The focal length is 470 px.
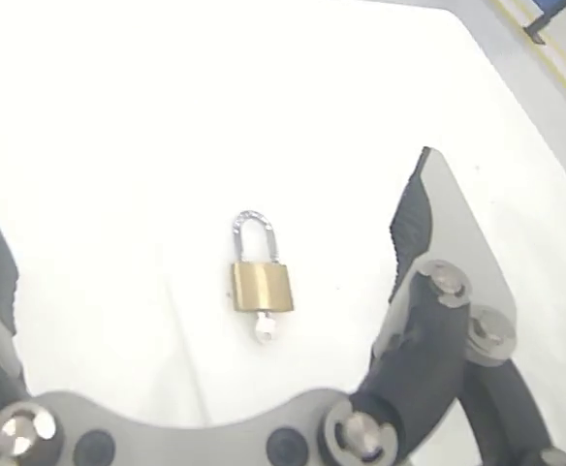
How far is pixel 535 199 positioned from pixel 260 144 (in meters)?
0.414

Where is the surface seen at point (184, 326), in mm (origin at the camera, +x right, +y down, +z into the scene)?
(-64, 61, 314)

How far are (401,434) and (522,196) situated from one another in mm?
623

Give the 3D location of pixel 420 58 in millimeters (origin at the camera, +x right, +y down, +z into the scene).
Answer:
(190, -237, 636)

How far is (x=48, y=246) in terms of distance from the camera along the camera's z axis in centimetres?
28.1

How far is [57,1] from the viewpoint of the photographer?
1.136 feet

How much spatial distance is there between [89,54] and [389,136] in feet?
1.072

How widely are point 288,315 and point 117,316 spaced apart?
0.415 ft

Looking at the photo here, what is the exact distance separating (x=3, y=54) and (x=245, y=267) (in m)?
0.242

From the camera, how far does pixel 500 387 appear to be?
0.091 meters

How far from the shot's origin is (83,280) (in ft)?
0.942

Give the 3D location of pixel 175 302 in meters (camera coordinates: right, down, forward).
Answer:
(-0.071, 0.047, 0.317)

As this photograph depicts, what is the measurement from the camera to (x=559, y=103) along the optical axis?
8.482 ft

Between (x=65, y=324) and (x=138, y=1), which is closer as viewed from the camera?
(x=65, y=324)

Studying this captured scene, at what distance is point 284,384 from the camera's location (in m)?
0.340

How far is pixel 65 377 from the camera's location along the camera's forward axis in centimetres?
26.5

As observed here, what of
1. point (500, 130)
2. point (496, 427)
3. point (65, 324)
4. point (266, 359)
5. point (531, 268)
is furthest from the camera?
point (500, 130)

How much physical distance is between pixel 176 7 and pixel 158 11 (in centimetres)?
2.4

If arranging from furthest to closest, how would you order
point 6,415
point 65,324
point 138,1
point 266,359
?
point 138,1 > point 266,359 > point 65,324 > point 6,415

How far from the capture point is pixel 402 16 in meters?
0.664

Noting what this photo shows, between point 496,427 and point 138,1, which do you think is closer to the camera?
point 496,427

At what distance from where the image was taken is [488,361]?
0.091 meters
